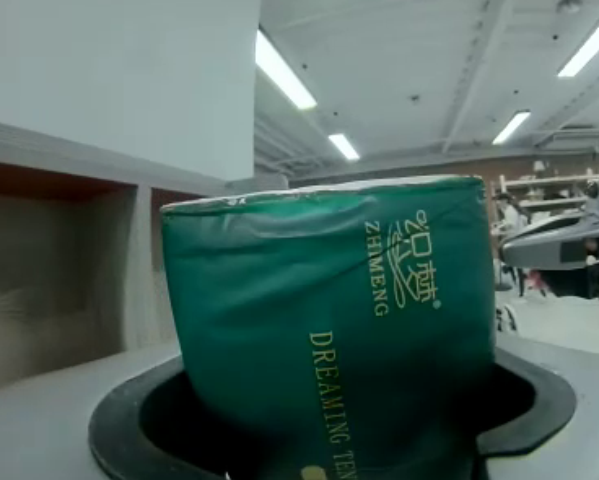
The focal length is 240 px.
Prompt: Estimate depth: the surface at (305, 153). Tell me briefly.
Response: Looks like 470.7 centimeters.

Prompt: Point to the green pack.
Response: (332, 349)

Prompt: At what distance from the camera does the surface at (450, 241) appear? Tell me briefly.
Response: Its depth is about 6.5 centimeters.

